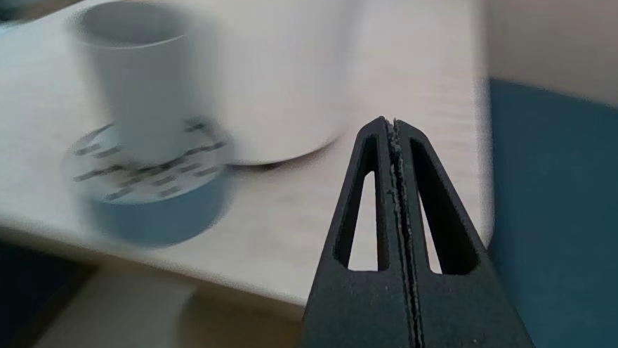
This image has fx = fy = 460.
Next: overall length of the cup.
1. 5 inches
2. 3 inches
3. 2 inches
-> 1.
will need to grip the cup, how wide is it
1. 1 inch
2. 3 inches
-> 2.
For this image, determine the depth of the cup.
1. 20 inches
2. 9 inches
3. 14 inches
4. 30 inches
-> 3.
